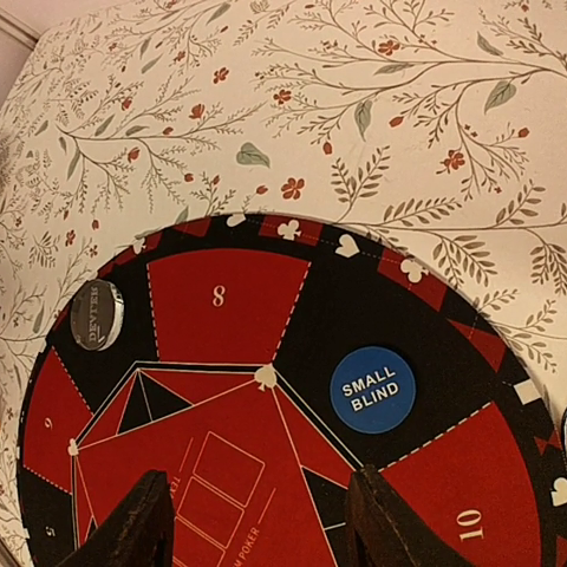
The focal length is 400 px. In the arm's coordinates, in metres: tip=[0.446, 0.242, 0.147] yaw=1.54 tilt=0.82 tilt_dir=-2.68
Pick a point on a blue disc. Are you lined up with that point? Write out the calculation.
Blue disc: at (373, 389)
Where the gripper would land if it went straight down: (366, 427)
Gap right in the picture ≈ 0.005 m
Gap up in the picture ≈ 0.021 m
Picture right, in the arm's axes = (cos(yaw), sin(yaw)) = (cos(1.54), sin(1.54)) = (0.031, 1.000)
Picture up, in the arm's axes = (-sin(yaw), cos(yaw)) = (-1.000, 0.031)
Move = gap right × picture right + gap up × picture up = 0.005 × (0.031, 1.000) + 0.021 × (-1.000, 0.031) = (-0.021, 0.006) m
Goal = tip + move = (0.446, 0.242) + (-0.021, 0.006) = (0.425, 0.248) m
Distance to move = √((-0.021)² + 0.006²) = 0.022 m
Lined up (within 0.02 m)? 0.022 ≥ 0.02, so no
